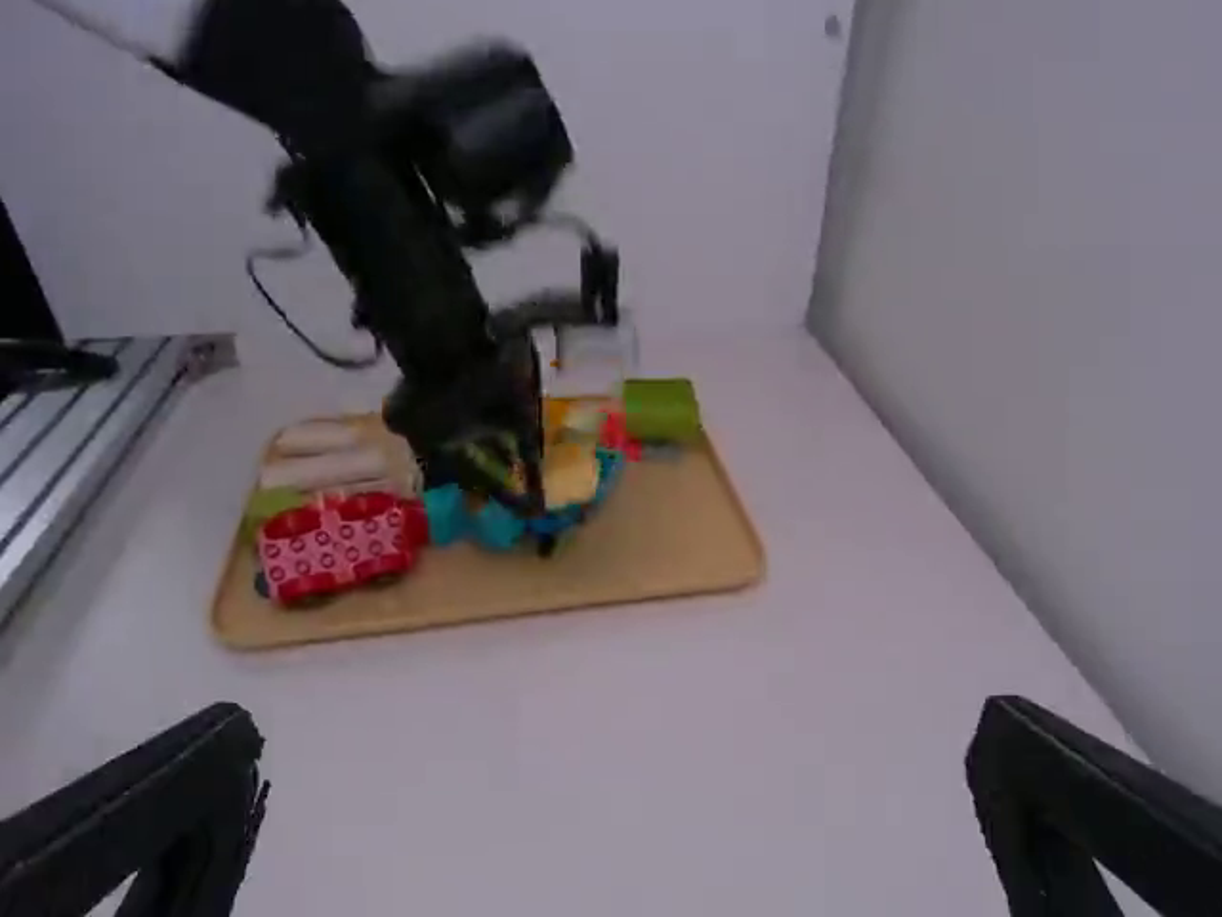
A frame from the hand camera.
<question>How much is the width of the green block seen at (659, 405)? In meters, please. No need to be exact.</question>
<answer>0.06 m</answer>
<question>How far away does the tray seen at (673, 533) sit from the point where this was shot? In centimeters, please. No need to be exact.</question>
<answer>57 cm</answer>
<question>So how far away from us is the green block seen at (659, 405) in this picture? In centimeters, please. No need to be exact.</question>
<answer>64 cm</answer>
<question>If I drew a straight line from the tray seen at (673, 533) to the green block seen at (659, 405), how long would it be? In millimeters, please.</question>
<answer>126 mm</answer>
